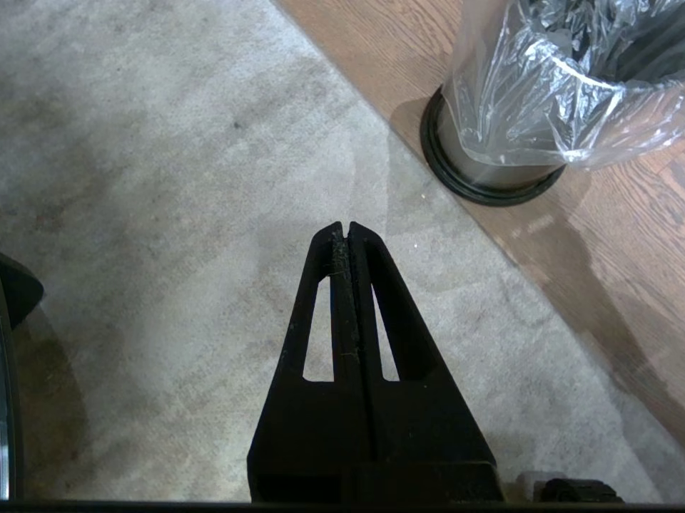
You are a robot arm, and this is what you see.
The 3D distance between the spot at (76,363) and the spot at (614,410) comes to 0.795 m.
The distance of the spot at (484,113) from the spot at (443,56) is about 0.365 m.
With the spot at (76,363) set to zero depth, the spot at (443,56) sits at 0.151 m.
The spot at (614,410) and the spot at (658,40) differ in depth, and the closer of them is the spot at (658,40).
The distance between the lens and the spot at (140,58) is 0.763 m.
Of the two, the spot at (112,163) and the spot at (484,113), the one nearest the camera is the spot at (484,113).
